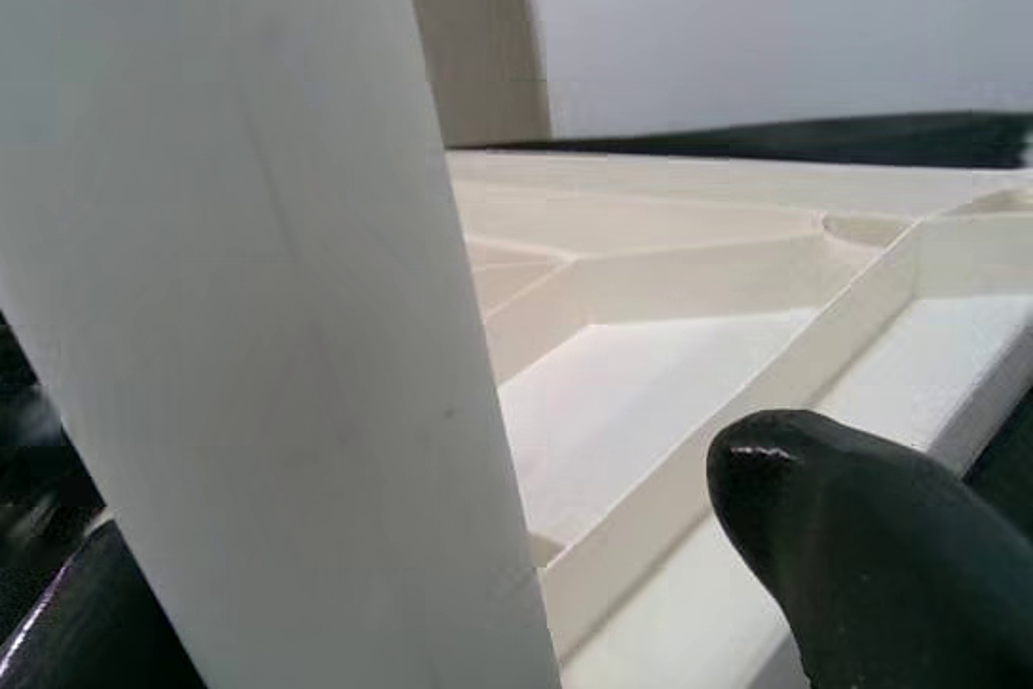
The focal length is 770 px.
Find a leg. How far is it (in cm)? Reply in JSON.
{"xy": [255, 378], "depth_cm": 5.6}
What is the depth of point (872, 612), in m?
0.068
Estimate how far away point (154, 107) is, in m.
0.053
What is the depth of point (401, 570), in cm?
6.3
